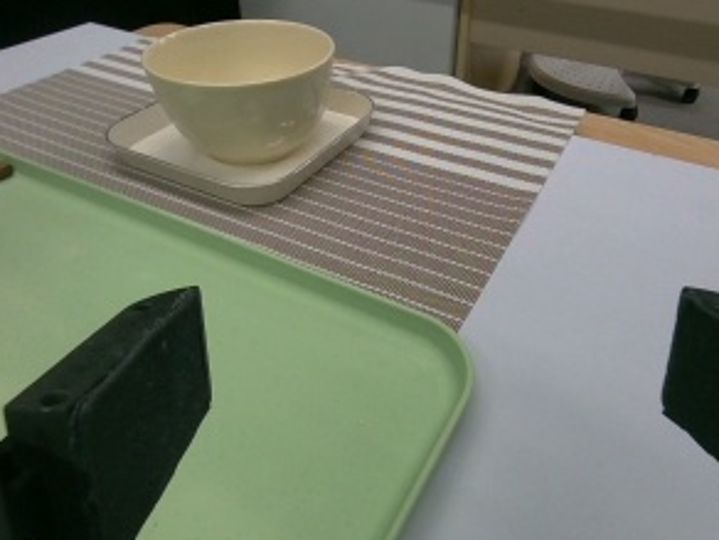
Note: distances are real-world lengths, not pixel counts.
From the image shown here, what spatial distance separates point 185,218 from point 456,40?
1317 millimetres

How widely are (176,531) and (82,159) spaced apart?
11.39 inches

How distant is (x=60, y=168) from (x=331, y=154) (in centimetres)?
18.3

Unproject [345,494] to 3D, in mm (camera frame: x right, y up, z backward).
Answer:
(-5, -80, -191)

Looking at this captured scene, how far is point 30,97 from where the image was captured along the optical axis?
0.46 meters

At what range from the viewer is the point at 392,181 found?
1.159ft

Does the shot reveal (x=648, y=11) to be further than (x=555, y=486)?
Yes

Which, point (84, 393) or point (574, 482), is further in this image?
point (574, 482)

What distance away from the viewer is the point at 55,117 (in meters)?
0.43

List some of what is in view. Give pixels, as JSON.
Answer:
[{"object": "bowl", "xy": [240, 85]}]

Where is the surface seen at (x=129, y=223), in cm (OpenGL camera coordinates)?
(-13.3, 2.7, -31.8)

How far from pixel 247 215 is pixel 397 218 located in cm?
9.0

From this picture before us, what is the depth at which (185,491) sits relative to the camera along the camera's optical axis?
19.4cm

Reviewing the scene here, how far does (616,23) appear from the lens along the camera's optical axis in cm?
123.5

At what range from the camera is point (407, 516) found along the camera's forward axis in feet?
0.57

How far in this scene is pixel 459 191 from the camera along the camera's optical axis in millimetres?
343

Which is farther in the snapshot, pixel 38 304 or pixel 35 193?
pixel 35 193

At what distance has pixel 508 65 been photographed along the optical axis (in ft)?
5.87
